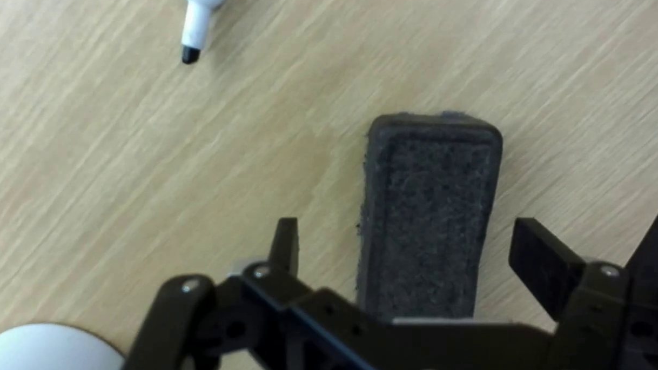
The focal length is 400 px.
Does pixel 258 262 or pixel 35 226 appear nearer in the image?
pixel 258 262

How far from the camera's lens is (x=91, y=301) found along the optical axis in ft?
0.661

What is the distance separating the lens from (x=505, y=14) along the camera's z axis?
0.164 metres

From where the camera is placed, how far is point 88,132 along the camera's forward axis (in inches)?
7.00

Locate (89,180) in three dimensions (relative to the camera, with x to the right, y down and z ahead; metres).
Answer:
(-0.111, -0.002, 0.184)

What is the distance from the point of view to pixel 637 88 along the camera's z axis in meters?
0.172

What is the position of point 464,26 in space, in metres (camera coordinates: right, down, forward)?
(0.056, -0.066, 0.165)

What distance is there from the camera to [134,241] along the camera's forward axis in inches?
7.57

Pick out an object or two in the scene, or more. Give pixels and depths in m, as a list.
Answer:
- marker [197,22]: 0.153 m

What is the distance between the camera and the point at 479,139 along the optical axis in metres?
0.149

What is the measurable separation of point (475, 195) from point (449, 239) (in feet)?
0.068

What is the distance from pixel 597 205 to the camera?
0.187 meters

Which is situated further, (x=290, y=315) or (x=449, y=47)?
(x=449, y=47)

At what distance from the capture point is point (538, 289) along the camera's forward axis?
5.48 inches

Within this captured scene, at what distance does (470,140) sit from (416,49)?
47 millimetres

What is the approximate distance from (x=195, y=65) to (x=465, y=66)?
0.378 ft

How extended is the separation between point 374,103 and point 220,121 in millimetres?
69

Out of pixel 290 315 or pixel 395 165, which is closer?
pixel 290 315
